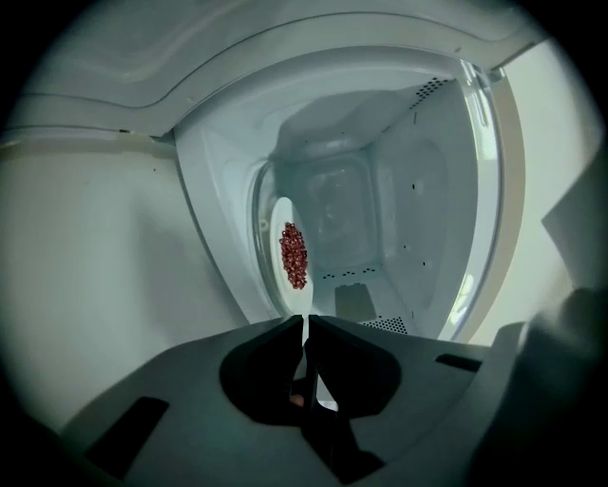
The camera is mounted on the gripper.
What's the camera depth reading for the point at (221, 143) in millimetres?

83

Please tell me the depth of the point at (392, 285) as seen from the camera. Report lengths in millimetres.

267

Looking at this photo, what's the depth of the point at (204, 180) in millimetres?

83

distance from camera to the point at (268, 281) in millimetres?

124

